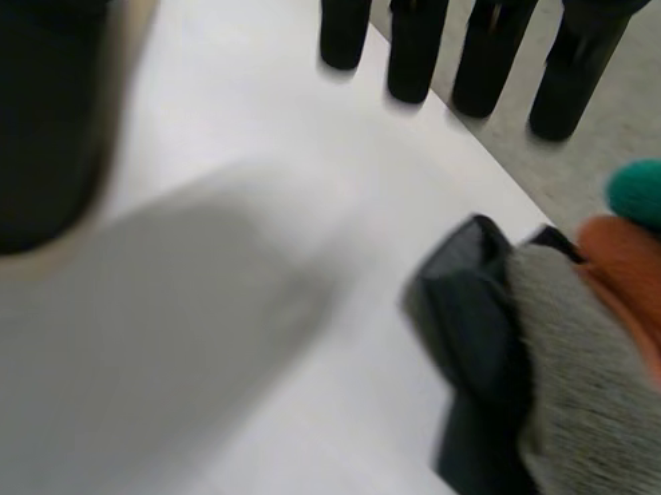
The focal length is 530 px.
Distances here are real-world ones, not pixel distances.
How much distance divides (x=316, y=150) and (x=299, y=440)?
21.1cm

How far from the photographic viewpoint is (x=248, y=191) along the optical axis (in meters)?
0.311

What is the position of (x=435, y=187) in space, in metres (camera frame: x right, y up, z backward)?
(0.090, 0.051, -0.456)

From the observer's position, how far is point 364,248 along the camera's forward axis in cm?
34.6

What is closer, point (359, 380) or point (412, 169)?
point (359, 380)

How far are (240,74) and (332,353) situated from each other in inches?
8.43

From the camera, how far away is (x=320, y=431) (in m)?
0.246

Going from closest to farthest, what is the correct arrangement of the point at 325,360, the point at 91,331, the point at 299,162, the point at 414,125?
the point at 91,331 → the point at 325,360 → the point at 299,162 → the point at 414,125

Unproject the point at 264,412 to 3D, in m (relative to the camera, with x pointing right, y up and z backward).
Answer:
(-0.029, -0.073, -0.233)

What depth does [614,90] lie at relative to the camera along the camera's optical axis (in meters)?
0.565

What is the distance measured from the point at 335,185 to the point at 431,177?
4.98 inches

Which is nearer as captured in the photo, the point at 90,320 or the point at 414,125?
the point at 90,320

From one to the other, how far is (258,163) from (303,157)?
42 millimetres

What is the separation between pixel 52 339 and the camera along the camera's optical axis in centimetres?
19.6

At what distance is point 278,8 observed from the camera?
460 mm

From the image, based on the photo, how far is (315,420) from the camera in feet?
0.812

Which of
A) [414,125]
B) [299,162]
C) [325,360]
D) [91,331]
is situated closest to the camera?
[91,331]

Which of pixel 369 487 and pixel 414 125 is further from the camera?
pixel 414 125

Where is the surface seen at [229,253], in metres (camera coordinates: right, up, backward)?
(-0.053, -0.003, -0.275)

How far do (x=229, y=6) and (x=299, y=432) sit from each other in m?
0.326

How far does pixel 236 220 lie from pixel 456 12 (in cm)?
43.1

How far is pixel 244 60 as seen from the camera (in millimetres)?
386

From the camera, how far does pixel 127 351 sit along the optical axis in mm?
212
